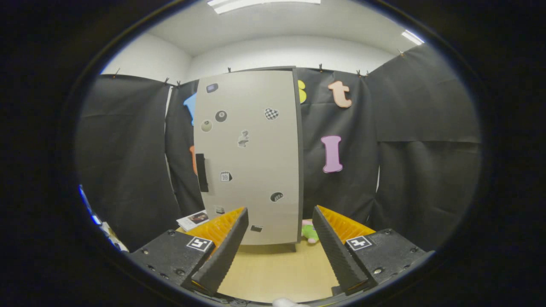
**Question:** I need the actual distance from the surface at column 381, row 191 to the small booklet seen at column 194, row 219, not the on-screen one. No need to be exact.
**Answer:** 140 cm

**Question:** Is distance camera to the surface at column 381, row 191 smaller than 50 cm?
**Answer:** nope

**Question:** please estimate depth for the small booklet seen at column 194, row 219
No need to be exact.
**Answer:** 66 cm

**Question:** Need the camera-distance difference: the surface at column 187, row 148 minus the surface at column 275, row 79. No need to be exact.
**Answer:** 56 cm

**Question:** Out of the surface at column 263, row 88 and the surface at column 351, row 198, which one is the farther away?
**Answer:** the surface at column 351, row 198

